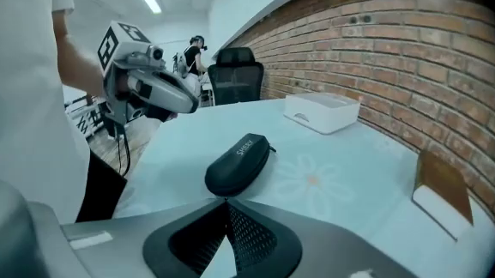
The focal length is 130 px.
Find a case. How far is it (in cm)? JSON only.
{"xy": [239, 165], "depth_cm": 19.2}
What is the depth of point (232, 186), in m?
0.169
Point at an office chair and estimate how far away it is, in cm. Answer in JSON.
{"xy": [235, 74], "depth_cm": 114.4}
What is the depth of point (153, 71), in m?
0.177
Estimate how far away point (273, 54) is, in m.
1.037
